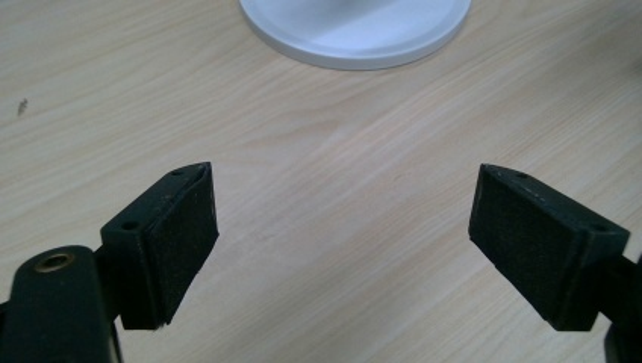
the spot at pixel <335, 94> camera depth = 25 cm.
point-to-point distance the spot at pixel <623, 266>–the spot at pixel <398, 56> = 22 cm.
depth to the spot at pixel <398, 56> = 25 cm.
